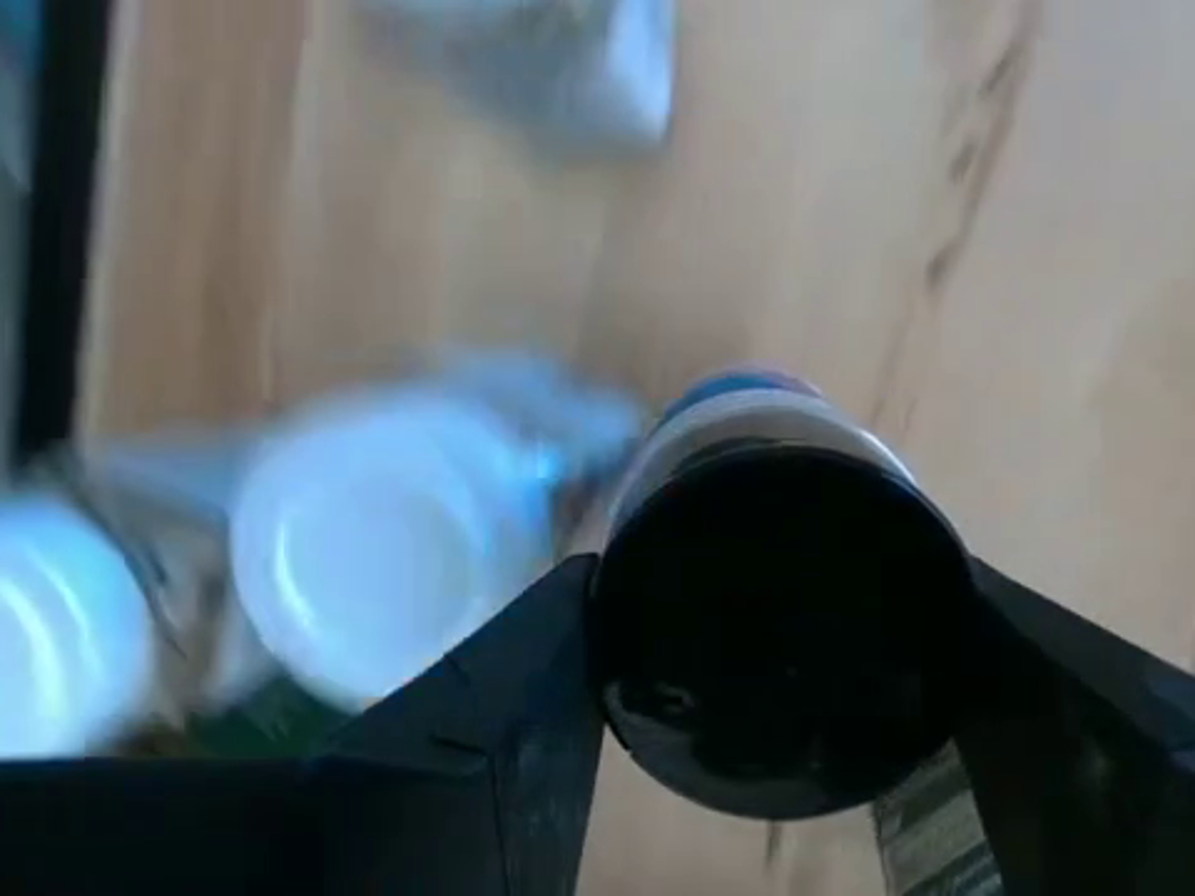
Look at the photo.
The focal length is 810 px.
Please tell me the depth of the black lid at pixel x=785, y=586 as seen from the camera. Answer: 8.7 cm.
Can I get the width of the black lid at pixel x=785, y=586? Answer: 4.1 cm.
